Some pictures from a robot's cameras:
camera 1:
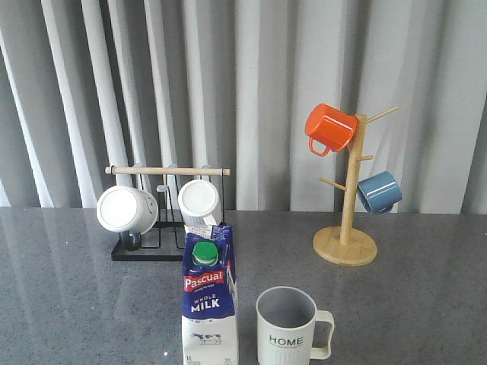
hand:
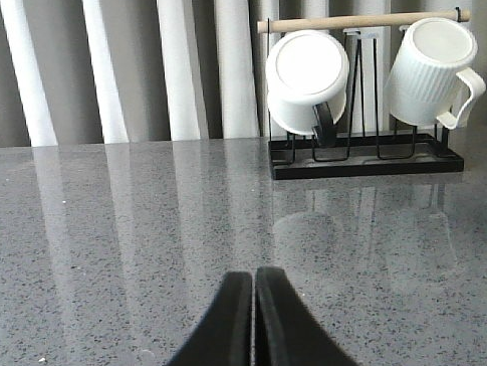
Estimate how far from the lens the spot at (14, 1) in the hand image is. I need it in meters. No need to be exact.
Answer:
0.70 meters
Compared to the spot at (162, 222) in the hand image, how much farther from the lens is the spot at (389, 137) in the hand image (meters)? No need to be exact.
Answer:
0.19 meters
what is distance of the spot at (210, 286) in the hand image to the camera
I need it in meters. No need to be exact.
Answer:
0.36 meters
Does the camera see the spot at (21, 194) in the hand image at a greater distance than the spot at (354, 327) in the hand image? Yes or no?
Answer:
Yes
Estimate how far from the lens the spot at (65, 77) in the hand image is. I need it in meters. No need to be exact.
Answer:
0.76 meters
